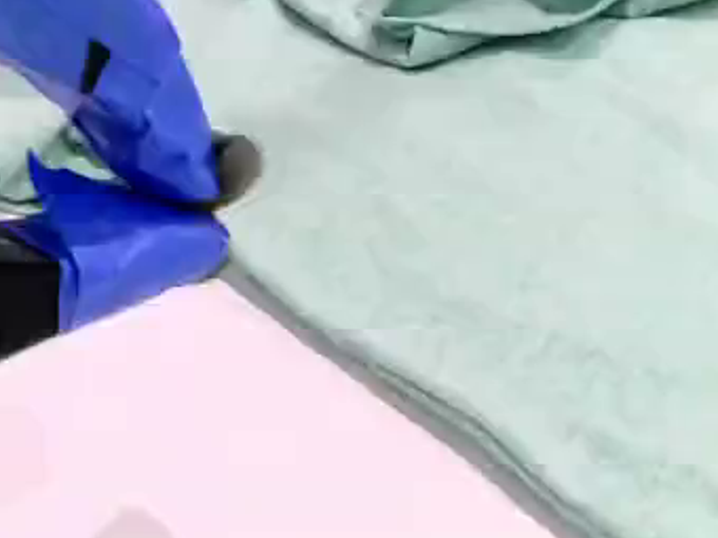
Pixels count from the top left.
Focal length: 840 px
If I'm looking through this camera, how far away is pixel [450, 34]?
[A] 21.9 centimeters [B] 11.4 centimeters [C] 81.2 centimeters [D] 42.2 centimeters
A

Measure pixel [577, 83] to pixel [598, 218], straight line.
[A] 3.2 centimeters [B] 1.2 centimeters [C] 2.0 centimeters [D] 5.3 centimeters
D

What distance separates pixel [598, 218] from the camera?
[A] 16.8 centimeters [B] 4.7 centimeters [C] 8.9 centimeters
A

Is distance camera to pixel [288, 330] smaller than 6.8 centimeters?
[A] No [B] Yes
A

